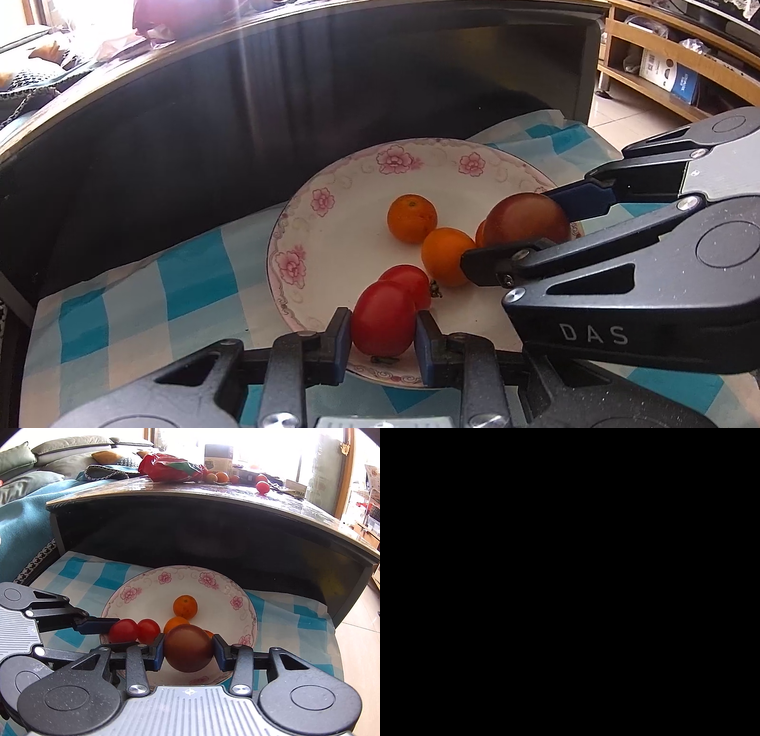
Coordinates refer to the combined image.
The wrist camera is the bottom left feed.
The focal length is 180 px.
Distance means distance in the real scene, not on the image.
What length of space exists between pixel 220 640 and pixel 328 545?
0.195 meters

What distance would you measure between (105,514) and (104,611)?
165 mm

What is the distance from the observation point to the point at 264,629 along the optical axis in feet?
0.694

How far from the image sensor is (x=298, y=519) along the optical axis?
0.163 m

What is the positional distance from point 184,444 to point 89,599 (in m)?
2.697

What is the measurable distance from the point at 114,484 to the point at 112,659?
45.2 cm

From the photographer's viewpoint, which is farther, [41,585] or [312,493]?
[312,493]

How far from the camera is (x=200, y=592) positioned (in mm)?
248

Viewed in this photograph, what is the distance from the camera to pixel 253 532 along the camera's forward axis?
20.4 cm

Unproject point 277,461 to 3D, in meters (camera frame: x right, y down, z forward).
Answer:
(1.213, -1.859, 1.694)

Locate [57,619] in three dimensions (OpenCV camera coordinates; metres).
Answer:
(-0.116, 0.021, 0.121)

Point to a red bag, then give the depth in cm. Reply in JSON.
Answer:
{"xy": [171, 469], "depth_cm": 23.7}

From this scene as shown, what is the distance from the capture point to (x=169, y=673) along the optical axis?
164 mm

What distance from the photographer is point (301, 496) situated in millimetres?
490

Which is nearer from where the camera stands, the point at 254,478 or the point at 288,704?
the point at 288,704

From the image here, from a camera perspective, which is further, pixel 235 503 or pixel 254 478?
pixel 254 478

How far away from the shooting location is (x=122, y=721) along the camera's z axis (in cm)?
3.9

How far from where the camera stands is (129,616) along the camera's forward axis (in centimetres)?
21.7

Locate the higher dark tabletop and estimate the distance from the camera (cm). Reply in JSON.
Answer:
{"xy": [213, 496], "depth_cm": 18.1}
